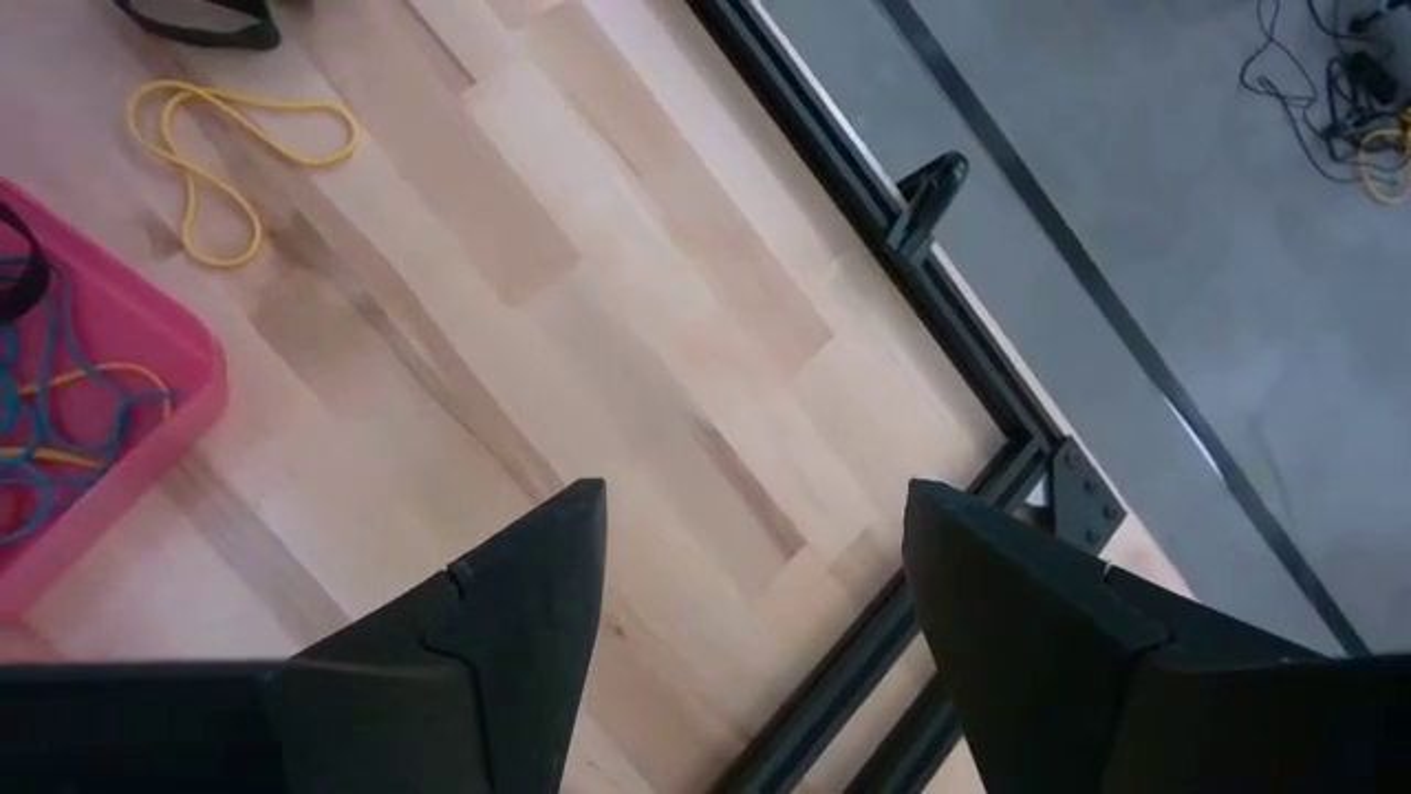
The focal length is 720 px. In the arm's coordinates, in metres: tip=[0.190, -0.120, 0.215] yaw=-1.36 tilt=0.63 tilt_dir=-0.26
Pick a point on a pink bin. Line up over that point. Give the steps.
Pink bin: pixel (135, 327)
Going straight down, the gripper lands at: (562, 529)
Offset right in the picture ≈ -0.170 m
Offset up in the picture ≈ 0.074 m
Picture right, in the arm's axes = (cos(yaw), sin(yaw)) = (cos(-1.36), sin(-1.36)) = (0.209, -0.978)
Picture up, in the arm's axes = (-sin(yaw), cos(yaw)) = (0.978, 0.209)
Move = offset right · picture right + offset up · picture up = -0.170 · (0.209, -0.978) + 0.074 · (0.978, 0.209) = (0.037, 0.182) m
Target = tip + move = (0.190, -0.120) + (0.037, 0.182) = (0.227, 0.062) m
Length of the move = √(0.037² + 0.182²) = 0.186 m
Already lined up (within 0.02 m)? 0.186 ≥ 0.02, so no
